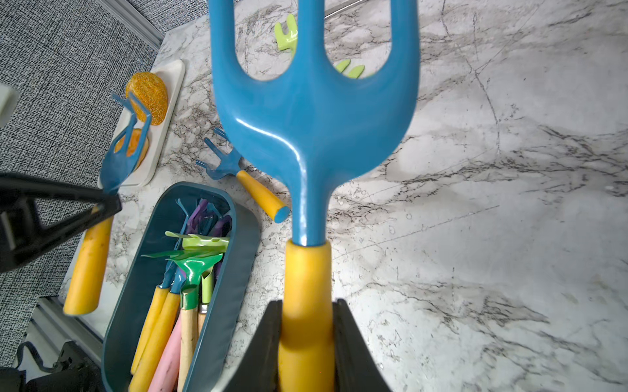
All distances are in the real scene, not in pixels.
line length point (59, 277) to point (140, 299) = 45.0 cm
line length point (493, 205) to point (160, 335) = 39.5 cm
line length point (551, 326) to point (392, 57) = 23.1 cm
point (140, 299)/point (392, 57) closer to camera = Point (392, 57)
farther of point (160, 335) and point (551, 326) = Point (160, 335)
